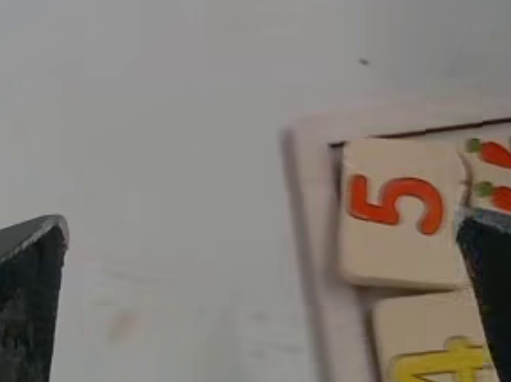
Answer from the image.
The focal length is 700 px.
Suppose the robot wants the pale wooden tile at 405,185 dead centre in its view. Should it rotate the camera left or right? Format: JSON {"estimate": "right"}
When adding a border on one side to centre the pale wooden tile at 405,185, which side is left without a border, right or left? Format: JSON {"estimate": "left"}
